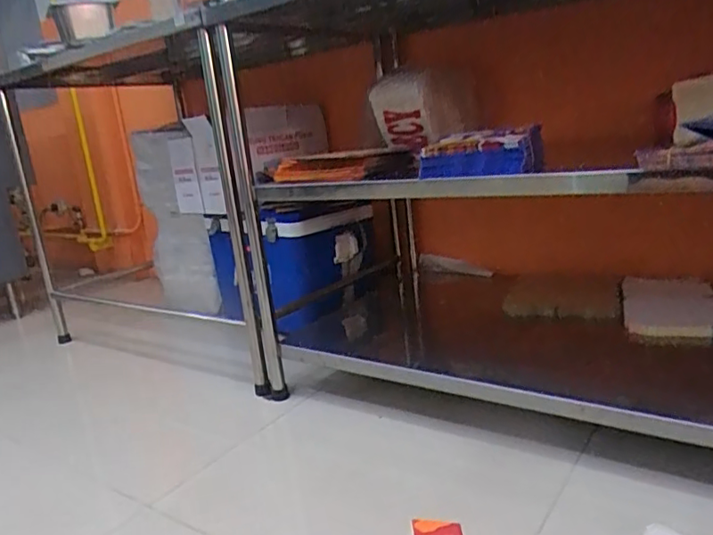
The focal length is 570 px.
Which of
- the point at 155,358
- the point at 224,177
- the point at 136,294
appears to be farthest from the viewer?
the point at 136,294

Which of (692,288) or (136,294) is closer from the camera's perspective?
(692,288)

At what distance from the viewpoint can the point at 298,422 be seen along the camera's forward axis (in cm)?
122.0

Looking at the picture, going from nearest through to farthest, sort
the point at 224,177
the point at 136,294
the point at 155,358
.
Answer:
the point at 224,177 → the point at 155,358 → the point at 136,294

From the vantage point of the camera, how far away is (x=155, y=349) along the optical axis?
171.1cm

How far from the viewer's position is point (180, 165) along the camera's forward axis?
167.3 cm

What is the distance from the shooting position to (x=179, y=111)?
2209mm

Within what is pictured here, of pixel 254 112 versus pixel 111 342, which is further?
pixel 111 342

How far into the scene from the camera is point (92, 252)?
258.4cm

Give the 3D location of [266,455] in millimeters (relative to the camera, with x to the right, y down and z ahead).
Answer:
(-193, 401, 1228)

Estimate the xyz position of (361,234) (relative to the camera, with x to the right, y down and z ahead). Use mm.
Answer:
(13, -88, 1549)

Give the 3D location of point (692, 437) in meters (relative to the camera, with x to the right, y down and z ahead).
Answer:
(0.467, 0.236, 0.799)

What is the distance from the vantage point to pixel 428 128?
1.315 meters

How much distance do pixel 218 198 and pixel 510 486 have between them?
3.302ft

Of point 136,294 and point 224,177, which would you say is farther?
point 136,294

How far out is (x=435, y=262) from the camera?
160.4 cm

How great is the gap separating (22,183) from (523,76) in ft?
6.540

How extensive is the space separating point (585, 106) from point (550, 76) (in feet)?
0.329

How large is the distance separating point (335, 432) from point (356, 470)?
0.294 feet

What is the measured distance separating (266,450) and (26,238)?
177.5 centimetres

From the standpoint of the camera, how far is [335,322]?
1487 millimetres

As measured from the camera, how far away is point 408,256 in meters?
1.619

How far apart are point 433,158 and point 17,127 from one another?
78.74 inches
